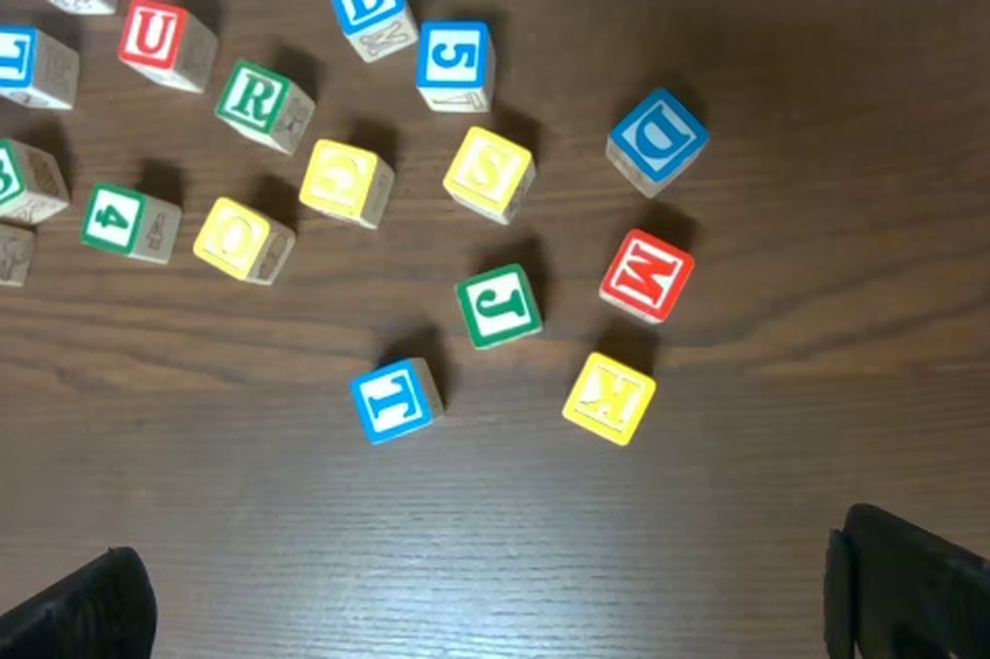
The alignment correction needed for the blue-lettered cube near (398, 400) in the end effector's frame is 1.3 inches left and 3.0 inches down.
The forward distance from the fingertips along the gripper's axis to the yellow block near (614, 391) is 6.9 inches.
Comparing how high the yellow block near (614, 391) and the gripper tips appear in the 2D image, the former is higher.
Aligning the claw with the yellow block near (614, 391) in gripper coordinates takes 2.3 inches right and 2.6 inches down.
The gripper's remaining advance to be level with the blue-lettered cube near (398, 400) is 7.3 inches.
